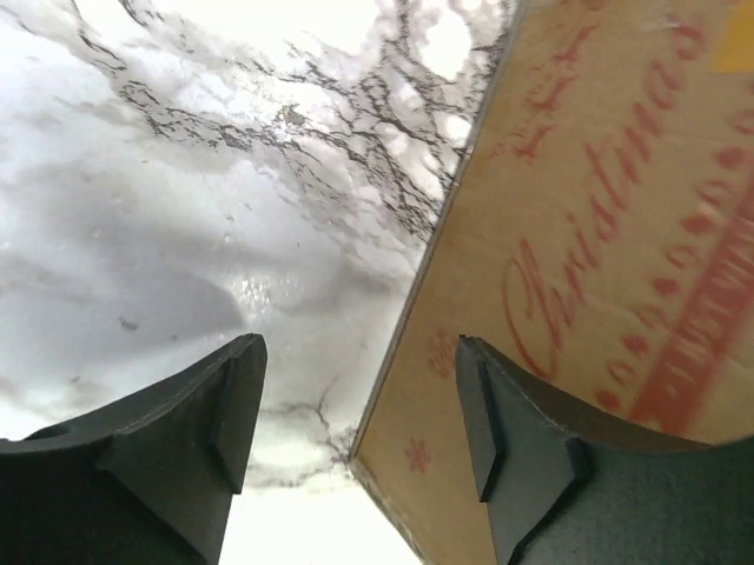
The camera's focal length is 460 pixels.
- forward distance from fingertips along the approach axis to the orange sticker: 31 mm
- left or right from the jaws to the orange sticker: right
